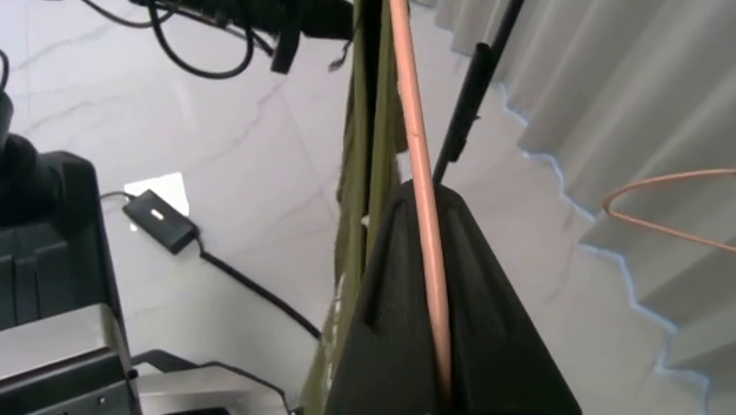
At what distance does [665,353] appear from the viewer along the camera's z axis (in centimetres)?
122.2

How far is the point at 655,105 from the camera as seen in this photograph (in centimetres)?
113.1

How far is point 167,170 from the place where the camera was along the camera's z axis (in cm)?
141.1

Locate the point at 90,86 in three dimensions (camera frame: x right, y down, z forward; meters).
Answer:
(-0.957, -0.419, 1.555)

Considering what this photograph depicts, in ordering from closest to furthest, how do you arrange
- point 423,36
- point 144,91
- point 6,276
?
point 6,276
point 144,91
point 423,36

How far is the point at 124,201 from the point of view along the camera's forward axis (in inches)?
52.56

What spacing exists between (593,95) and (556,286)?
0.598 meters

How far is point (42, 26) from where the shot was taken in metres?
1.672

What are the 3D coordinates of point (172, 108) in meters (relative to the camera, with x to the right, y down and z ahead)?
(-0.669, -0.341, 1.546)

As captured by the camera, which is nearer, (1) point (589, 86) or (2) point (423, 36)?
(1) point (589, 86)

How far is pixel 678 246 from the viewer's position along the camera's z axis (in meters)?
1.165

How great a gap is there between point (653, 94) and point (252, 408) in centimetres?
121.4

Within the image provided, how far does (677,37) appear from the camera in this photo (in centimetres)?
103.0

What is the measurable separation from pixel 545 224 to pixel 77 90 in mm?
1641

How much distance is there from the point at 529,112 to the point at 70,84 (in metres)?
1.631

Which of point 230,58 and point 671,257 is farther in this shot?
point 230,58

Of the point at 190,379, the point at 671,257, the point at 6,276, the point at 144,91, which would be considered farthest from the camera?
the point at 144,91

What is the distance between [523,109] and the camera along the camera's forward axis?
166.6 centimetres

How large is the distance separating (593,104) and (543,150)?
264 millimetres

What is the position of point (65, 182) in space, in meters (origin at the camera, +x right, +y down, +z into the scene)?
(-0.359, -0.029, 0.536)

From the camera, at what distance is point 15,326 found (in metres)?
0.454

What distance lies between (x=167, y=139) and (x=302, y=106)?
470 millimetres

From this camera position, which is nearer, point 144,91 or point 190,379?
point 190,379
